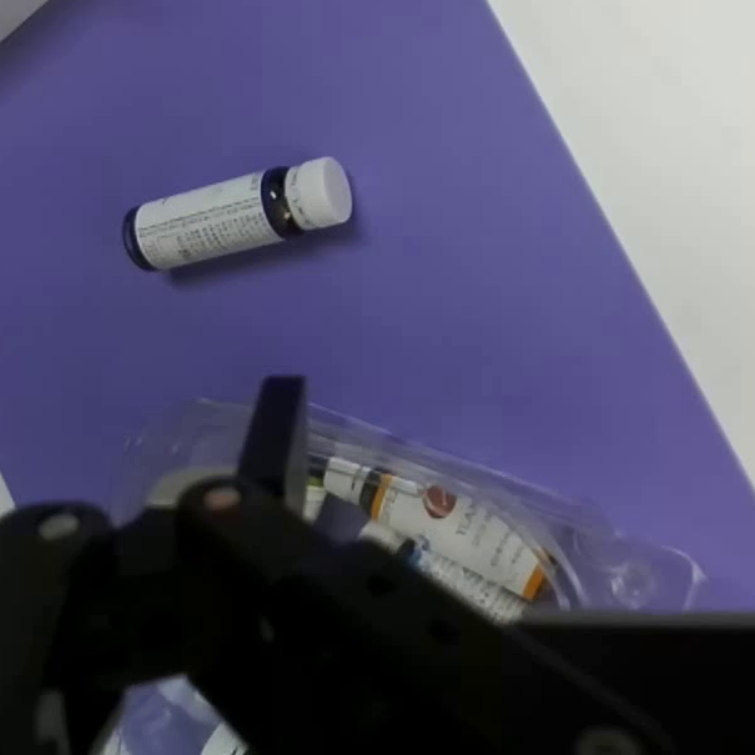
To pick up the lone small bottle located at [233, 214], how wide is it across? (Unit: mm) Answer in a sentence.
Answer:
The lone small bottle located at [233, 214] is approximately 24 millimetres in width.
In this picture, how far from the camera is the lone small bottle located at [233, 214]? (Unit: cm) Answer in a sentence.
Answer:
Along the camera's viewing axis, the lone small bottle located at [233, 214] is 29.5 centimetres out.
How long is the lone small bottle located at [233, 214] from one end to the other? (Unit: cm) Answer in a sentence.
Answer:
The real-world length of the lone small bottle located at [233, 214] comes to approximately 8.0 centimetres.
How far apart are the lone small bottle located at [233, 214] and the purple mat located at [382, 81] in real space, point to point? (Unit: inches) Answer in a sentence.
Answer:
Taking depth into account, the lone small bottle located at [233, 214] and the purple mat located at [382, 81] are 2.6 inches apart.
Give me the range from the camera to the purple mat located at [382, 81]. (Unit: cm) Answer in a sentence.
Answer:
From the lens, the purple mat located at [382, 81] is about 30.0 centimetres away.
